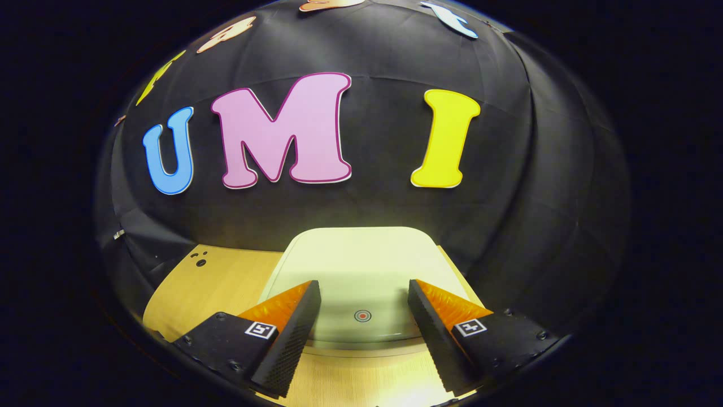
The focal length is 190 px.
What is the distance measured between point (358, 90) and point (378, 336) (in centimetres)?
43.5

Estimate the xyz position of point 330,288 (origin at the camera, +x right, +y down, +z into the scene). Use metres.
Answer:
(-0.030, 0.087, 0.158)

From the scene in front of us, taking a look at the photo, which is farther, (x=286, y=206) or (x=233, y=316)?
(x=286, y=206)

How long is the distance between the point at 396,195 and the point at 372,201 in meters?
0.06

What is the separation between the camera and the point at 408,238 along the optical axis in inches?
9.65

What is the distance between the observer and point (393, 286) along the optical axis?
6.27 inches

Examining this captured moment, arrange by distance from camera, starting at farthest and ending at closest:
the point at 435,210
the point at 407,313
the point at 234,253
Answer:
the point at 234,253, the point at 435,210, the point at 407,313

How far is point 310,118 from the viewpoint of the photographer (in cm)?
32.9

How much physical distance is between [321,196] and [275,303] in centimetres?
36.7

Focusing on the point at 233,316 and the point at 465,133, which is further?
the point at 465,133

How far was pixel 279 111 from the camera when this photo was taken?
30.9 centimetres

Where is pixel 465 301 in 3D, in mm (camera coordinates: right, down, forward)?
(71, 72, 94)

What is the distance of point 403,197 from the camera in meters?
0.47

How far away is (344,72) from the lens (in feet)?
0.90

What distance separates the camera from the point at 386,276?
174 millimetres

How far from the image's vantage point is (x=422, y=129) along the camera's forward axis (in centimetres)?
36.0

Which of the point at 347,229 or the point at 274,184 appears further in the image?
the point at 274,184

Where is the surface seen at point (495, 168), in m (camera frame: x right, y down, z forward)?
(0.398, -0.137, 0.422)

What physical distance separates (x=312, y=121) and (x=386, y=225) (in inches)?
14.40

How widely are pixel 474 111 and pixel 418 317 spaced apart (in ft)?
1.60

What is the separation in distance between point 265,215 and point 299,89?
387mm

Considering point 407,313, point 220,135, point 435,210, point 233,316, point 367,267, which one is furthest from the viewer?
point 435,210

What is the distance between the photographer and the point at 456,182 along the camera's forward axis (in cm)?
44.6
